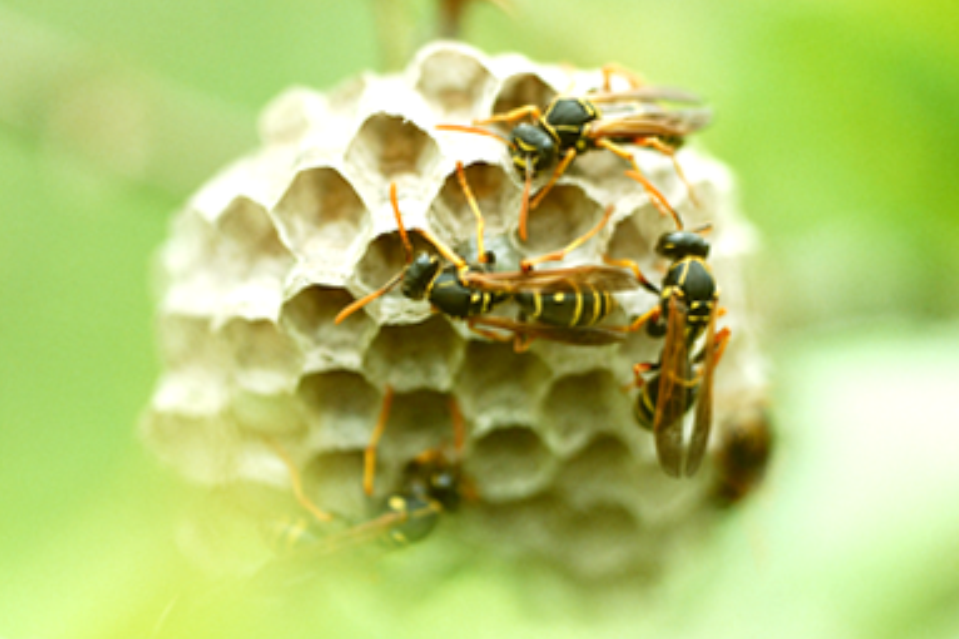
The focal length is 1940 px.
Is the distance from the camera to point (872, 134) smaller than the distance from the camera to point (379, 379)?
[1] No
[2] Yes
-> 1
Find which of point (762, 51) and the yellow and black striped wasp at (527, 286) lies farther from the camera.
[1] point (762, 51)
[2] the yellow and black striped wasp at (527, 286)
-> 1
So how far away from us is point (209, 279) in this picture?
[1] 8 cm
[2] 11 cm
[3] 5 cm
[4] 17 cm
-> 4
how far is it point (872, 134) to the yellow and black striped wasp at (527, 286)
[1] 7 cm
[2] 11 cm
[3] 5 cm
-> 1
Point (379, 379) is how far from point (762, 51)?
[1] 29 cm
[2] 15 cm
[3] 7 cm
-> 3
